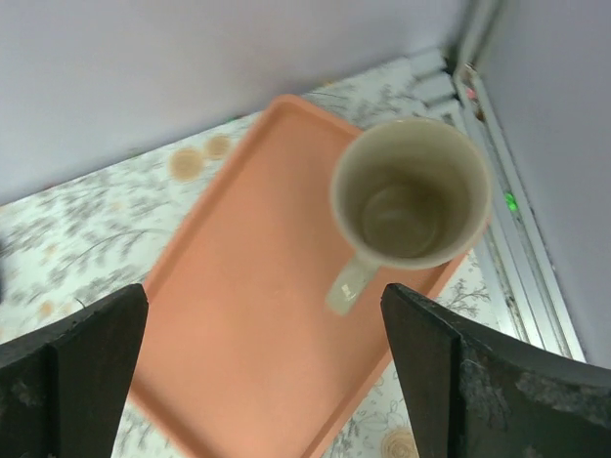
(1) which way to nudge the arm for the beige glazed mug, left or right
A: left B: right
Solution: B
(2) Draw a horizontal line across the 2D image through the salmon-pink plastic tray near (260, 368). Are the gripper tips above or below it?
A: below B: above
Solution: B
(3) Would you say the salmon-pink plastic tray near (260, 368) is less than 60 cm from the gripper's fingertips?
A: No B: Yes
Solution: B
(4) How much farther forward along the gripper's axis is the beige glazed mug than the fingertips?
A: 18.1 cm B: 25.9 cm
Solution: A
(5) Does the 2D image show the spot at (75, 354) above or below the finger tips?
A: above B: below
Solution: B
